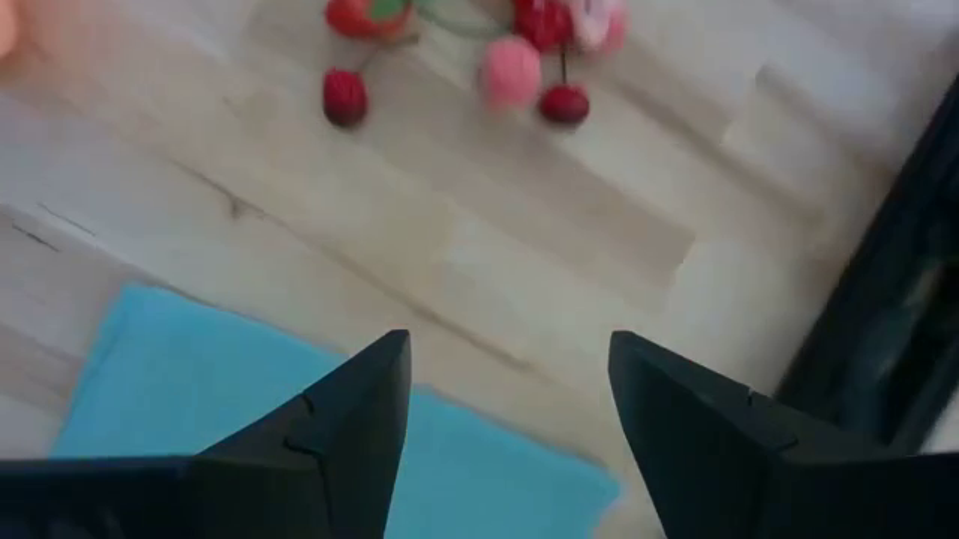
<question>Relative to the red cherry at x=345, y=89, is the gripper positioned on the left or the right in this image?
A) left
B) right</question>
<answer>B</answer>
<question>in the frame, does the pink-orange ball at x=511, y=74 sit left or right of the red cherry?
A) left
B) right</question>
<answer>B</answer>
<question>Is a 70 millimeters forward movement of the gripper going to overshoot the red cherry with the fingertips?
A) Yes
B) No</question>
<answer>B</answer>
